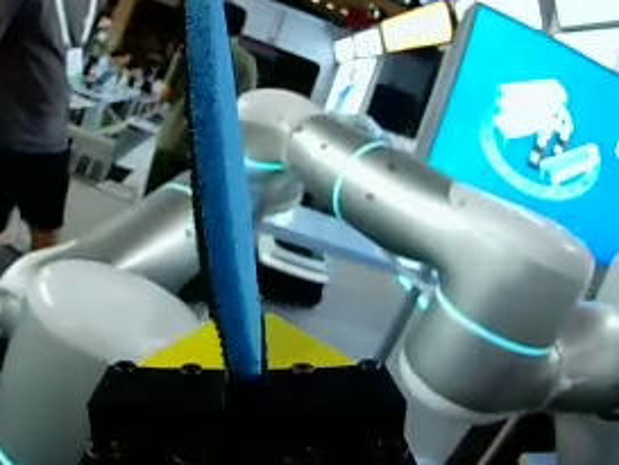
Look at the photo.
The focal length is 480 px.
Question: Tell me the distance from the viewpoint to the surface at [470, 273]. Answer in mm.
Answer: 370 mm

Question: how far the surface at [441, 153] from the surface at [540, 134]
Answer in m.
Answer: 0.368 m

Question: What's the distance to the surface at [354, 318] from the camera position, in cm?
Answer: 353.0 cm

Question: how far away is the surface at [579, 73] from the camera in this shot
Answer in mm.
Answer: 1406 mm

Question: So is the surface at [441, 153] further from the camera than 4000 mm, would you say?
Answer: No

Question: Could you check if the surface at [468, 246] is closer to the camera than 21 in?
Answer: Yes

